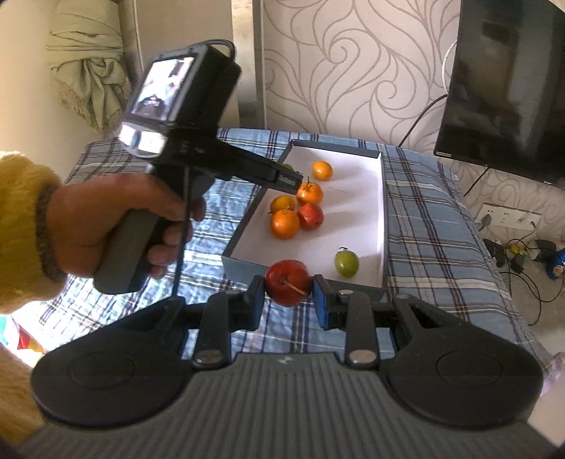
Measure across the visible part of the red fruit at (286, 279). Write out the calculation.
Real size ≈ 2.4 cm
Endpoints: (280, 261), (295, 305)
Apparent size = √((295 − 280)² + (305 − 261)²) = 46 px
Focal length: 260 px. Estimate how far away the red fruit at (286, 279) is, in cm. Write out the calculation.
Distance from the camera = focal length × real size ÷ apparent size = 260 × 2.4 ÷ 46 = 13.6 cm
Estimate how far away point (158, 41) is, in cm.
51.2
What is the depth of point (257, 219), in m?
0.35
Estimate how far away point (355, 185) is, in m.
0.43
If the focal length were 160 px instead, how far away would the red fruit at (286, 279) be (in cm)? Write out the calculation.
Distance from the camera = focal length × real size ÷ apparent size = 160 × 2.4 ÷ 46 = 8.3 cm
